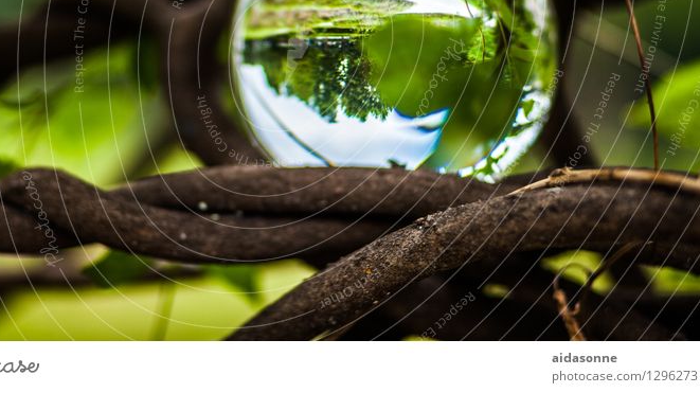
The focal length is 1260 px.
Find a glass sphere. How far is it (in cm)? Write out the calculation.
Position in the image: (393, 36)
Edge pixels: (237, 11), (552, 65)
Apparent size = sqrt((552 - 237)^2 + (65 - 11)^2) = 320 px
True size ≈ 7.9 cm
Distance from the camera = focal length * true size / apparent size = 1260 * 7.9 / 320 = 31.1 cm
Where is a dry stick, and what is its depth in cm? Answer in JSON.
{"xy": [630, 3], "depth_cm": 31.7}
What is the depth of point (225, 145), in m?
0.372
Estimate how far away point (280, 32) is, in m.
0.313
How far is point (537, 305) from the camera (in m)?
0.314
